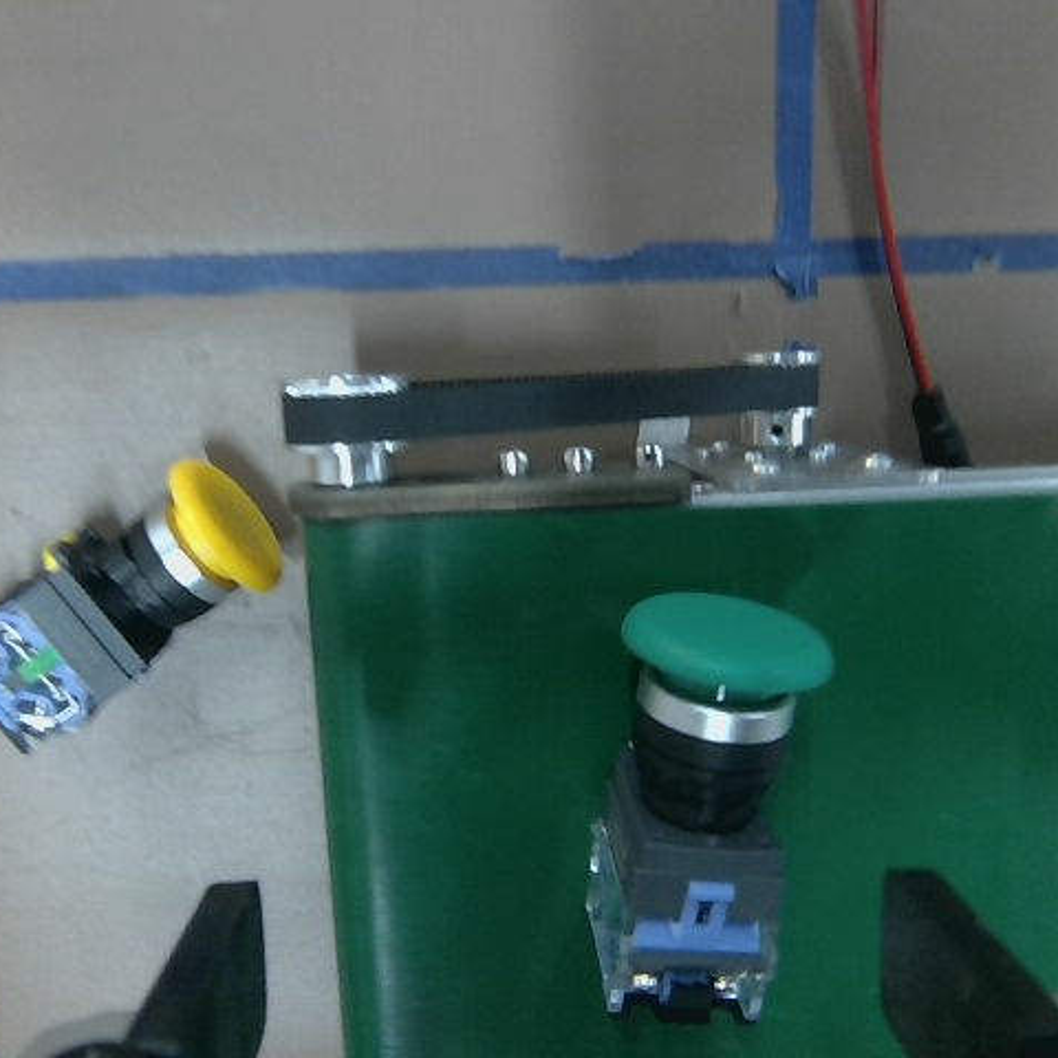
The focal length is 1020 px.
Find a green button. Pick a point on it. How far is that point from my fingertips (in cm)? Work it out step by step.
Where the fingertips would meet: pixel (563, 899), depth ≈ 16.0 cm
Green button: pixel (706, 640), depth ≈ 19.4 cm
Forward = object depth − fingertip depth = 19.4 − 16.0 = 3.4 cm
Right of the fingertips ≈ 3.0 cm
Down from the fingertips ≈ -3.7 cm
Total distance = √(forward² + right² + down²) = √(3.4² + 3.0² + (-3.7)²) = 5.9 cm
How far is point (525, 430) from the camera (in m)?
0.212
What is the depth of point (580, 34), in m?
0.255
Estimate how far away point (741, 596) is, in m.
0.212
